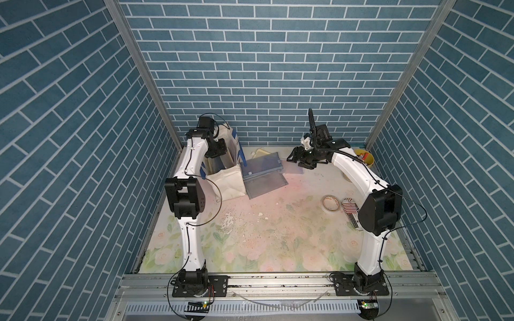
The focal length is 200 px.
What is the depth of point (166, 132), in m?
1.130
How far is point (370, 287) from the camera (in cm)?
68.8
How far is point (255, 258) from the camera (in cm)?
82.0
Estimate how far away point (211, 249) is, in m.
0.845
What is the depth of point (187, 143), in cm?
67.5
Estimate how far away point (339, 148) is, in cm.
64.1
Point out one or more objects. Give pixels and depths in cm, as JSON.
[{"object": "aluminium front rail", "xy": [318, 287], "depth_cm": 76.8}]
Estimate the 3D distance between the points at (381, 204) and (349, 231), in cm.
44.9
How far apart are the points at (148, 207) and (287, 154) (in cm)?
78.5
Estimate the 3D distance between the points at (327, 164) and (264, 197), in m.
0.402
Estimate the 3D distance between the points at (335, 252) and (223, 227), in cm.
50.2
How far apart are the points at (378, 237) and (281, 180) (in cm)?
57.8
